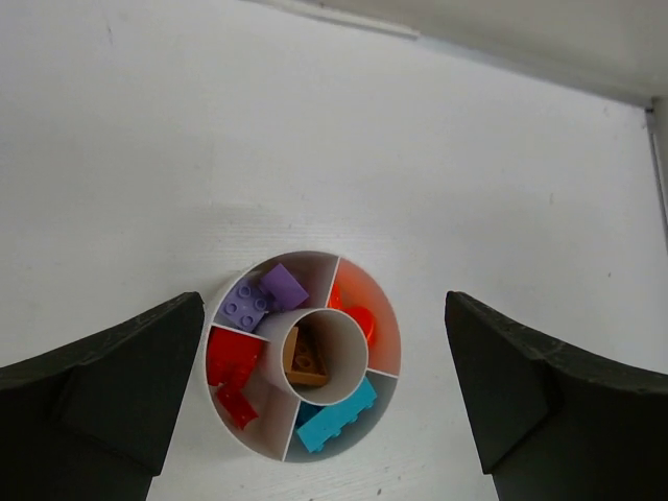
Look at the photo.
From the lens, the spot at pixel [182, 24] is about 37.6 centimetres away.
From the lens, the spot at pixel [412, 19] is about 50.7 centimetres away.
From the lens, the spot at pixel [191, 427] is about 33.3 centimetres away.
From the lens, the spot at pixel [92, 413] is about 8.5 centimetres away.
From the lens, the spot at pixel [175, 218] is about 35.0 centimetres away.
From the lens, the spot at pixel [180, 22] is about 37.6 centimetres away.
